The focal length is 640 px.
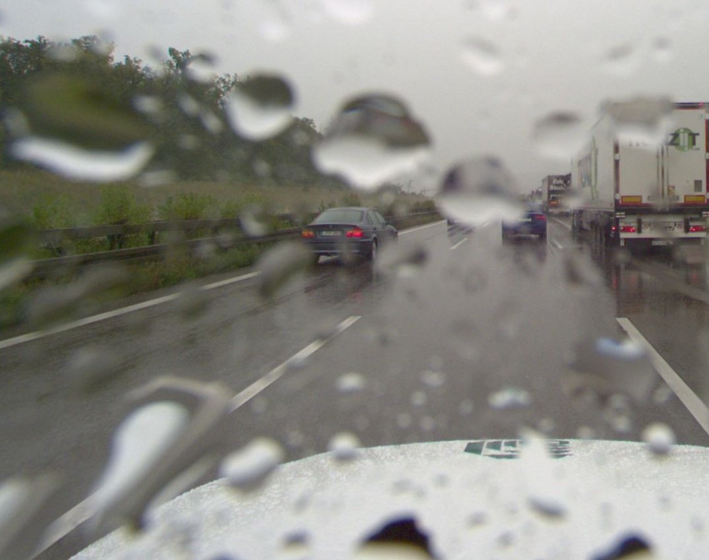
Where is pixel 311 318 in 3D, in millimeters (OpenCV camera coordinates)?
(-814, 835, 16076)

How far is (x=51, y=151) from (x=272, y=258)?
77.4 metres

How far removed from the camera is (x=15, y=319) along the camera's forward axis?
995 cm

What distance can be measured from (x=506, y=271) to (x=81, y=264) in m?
15.4

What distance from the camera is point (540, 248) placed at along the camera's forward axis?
2322 centimetres

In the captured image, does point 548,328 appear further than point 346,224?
No

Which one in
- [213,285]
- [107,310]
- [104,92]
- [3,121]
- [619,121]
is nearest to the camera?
[107,310]

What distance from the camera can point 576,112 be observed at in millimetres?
15663

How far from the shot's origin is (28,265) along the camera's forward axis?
10661 millimetres

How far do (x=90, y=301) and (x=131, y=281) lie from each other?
45.7 inches

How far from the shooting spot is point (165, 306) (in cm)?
1085

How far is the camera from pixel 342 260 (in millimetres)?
15980

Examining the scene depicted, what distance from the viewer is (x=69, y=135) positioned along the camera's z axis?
85778 mm

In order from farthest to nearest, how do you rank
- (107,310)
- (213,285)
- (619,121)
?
(619,121) > (213,285) > (107,310)

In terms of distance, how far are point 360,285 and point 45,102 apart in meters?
81.9

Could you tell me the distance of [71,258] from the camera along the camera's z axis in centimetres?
1142

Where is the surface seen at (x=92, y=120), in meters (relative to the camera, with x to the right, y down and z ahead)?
(-29.30, -19.06, 83.11)

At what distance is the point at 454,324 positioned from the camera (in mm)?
8170

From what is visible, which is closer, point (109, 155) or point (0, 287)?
point (0, 287)

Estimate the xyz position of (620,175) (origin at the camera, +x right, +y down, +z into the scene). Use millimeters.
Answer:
(6970, -2641, 15574)

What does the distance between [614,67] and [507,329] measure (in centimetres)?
1089

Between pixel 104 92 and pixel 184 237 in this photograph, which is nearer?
pixel 184 237

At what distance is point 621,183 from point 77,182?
182ft
